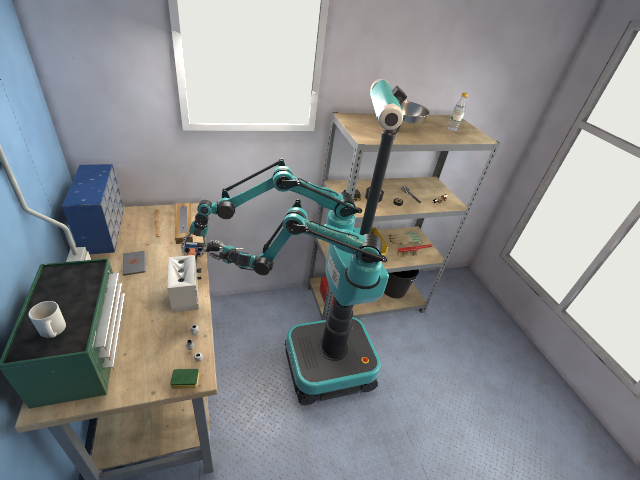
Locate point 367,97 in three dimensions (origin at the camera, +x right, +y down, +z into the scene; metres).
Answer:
(0.289, -0.867, 2.244)

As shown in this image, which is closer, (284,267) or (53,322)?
(53,322)

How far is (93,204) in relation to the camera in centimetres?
172.2

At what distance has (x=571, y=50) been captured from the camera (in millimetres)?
2432

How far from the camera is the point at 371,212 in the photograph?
173.0 cm

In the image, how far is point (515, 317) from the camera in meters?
3.117

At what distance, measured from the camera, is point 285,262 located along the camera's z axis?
292.0cm

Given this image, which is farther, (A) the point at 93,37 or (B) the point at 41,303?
(A) the point at 93,37

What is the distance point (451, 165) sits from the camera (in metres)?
2.766

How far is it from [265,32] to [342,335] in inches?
67.11

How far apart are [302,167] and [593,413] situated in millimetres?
2597

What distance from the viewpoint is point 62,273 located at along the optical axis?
4.717 ft

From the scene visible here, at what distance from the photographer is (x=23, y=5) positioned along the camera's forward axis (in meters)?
1.561

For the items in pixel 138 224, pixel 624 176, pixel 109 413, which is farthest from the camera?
pixel 624 176

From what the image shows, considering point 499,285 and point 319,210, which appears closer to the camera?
point 319,210

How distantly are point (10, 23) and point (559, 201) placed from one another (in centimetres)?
330.7

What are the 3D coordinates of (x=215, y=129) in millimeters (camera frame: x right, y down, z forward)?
(-592, -626, 2089)

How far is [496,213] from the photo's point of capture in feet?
10.588

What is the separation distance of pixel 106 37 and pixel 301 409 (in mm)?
2259

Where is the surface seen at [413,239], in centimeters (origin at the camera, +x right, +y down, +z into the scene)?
(72.4, -0.4, 285.9)

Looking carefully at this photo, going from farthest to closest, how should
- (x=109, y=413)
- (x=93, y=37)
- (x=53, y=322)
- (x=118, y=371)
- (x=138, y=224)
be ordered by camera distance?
(x=138, y=224) > (x=93, y=37) > (x=118, y=371) > (x=109, y=413) > (x=53, y=322)

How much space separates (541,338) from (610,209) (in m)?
1.103

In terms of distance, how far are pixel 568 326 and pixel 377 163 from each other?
2110 millimetres
